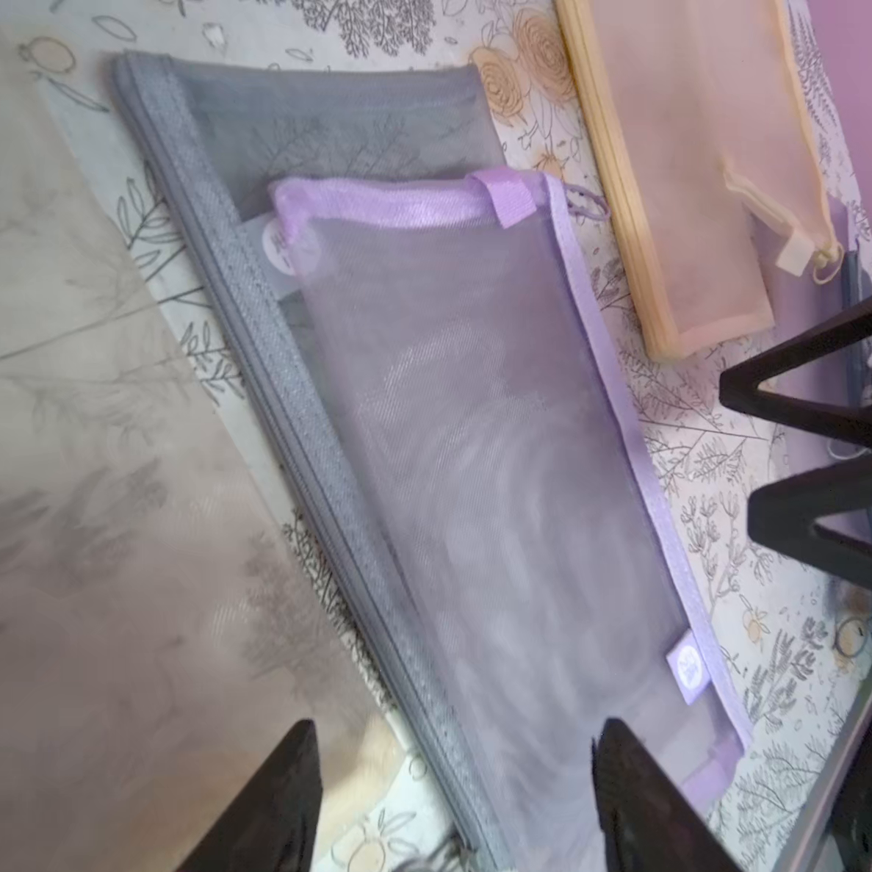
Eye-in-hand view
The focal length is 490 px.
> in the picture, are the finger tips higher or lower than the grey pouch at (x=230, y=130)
lower
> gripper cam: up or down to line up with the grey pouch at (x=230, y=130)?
up
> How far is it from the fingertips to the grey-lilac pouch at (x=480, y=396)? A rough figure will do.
about 0.10 meters
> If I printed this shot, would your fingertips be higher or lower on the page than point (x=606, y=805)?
higher
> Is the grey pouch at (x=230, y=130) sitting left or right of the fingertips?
left
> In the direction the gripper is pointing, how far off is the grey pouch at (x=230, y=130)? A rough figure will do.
about 0.10 meters
